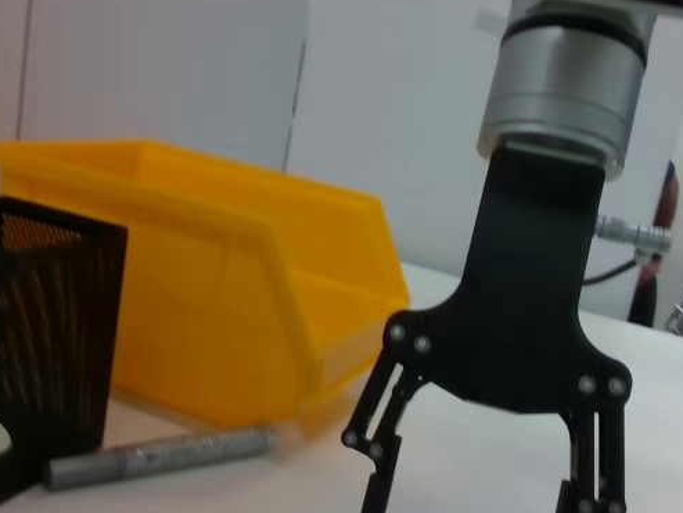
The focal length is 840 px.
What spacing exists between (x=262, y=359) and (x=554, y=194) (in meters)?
0.211

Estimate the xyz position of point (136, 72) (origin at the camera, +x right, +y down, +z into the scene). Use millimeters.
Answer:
(-163, -147, 684)

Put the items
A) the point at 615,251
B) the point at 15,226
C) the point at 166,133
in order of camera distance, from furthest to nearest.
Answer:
the point at 615,251 → the point at 166,133 → the point at 15,226

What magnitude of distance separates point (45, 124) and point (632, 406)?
460 millimetres

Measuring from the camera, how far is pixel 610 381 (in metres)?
0.265

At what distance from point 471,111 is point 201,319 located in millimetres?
523

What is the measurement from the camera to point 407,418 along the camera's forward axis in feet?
1.673

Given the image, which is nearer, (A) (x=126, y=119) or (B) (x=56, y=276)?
(B) (x=56, y=276)

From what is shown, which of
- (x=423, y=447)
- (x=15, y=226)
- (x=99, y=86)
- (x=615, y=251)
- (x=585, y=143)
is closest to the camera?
(x=585, y=143)

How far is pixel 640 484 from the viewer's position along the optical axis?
0.478m

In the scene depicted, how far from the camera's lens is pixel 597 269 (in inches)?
33.84

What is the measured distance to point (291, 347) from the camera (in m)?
0.419

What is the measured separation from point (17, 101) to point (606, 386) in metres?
0.457

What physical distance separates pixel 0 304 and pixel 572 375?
0.215 metres

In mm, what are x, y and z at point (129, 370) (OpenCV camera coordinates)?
(-116, 63, 471)

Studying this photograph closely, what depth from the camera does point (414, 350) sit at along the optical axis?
27.7 cm

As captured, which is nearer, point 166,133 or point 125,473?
point 125,473

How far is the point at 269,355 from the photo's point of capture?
427 mm

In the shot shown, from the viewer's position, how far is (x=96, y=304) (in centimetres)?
37.9

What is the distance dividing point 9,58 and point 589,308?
0.591 metres

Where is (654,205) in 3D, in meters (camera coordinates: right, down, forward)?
(0.310, -0.050, 0.831)

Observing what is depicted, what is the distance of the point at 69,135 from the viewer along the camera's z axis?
0.633 m

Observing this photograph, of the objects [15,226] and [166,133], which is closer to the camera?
[15,226]
